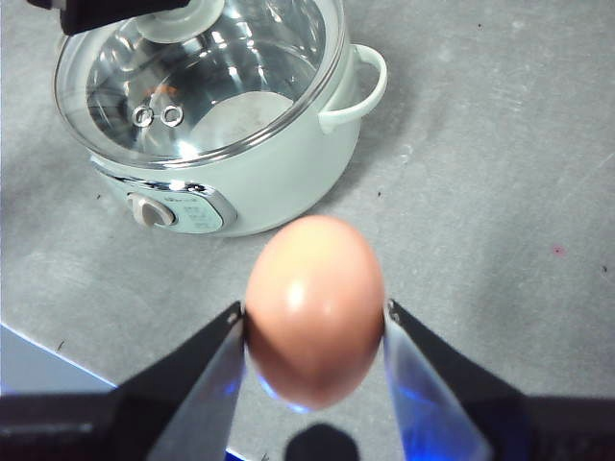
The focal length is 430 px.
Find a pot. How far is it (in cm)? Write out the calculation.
Location: (259, 182)
Edges: (62, 118), (361, 118)
Size in the image = 361 - 62 = 299 px
Real size ≈ 23.6 cm
Distance = focal length × real size / size in the image = 430 × 23.6 / 299 = 33.9 cm
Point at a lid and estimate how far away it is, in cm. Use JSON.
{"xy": [221, 77], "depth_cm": 46.7}
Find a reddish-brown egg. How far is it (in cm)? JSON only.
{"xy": [312, 307], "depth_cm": 10.9}
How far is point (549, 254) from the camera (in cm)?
36.6
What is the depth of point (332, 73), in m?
0.316
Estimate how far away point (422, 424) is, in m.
0.096
